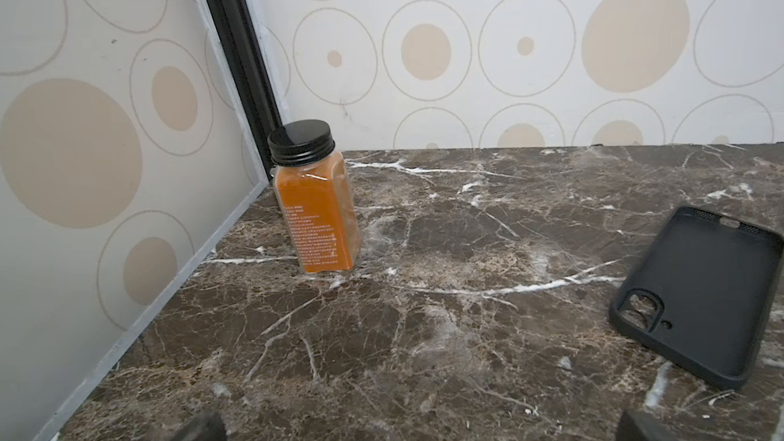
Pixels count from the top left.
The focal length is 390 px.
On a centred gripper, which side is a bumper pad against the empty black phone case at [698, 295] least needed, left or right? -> Left
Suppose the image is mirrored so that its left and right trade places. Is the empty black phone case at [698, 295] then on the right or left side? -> Left
